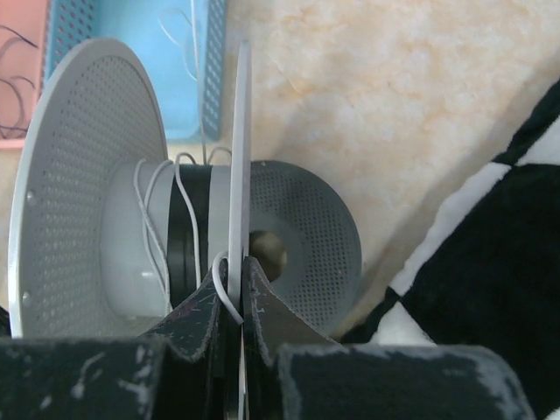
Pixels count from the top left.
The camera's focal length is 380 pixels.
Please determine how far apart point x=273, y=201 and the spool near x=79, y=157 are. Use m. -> 0.257m
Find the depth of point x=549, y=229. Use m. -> 0.255m
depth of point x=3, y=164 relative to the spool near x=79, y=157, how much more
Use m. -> 0.401m
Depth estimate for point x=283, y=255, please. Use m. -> 0.396m
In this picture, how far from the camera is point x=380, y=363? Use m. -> 0.033m
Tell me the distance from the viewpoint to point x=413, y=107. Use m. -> 0.435m
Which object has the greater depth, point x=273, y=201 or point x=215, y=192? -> Point x=273, y=201
